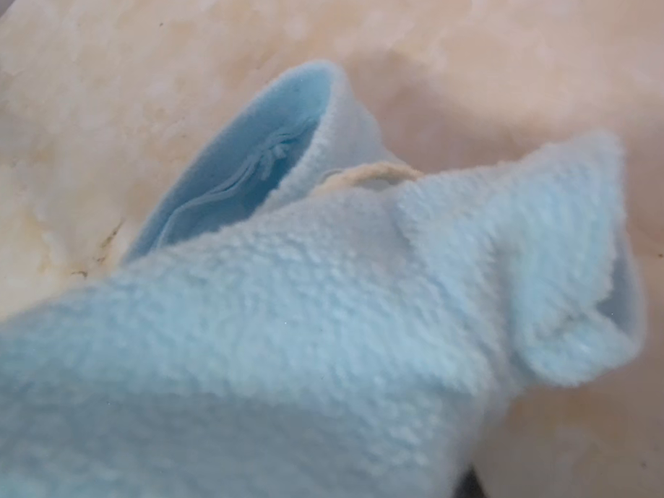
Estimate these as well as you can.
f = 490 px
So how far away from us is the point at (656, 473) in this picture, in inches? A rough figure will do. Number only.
4

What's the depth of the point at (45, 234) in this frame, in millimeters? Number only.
284

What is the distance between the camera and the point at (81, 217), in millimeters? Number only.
273

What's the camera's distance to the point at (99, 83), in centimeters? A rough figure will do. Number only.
31

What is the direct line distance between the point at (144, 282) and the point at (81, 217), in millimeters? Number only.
224

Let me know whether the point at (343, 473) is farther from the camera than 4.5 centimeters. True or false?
True.

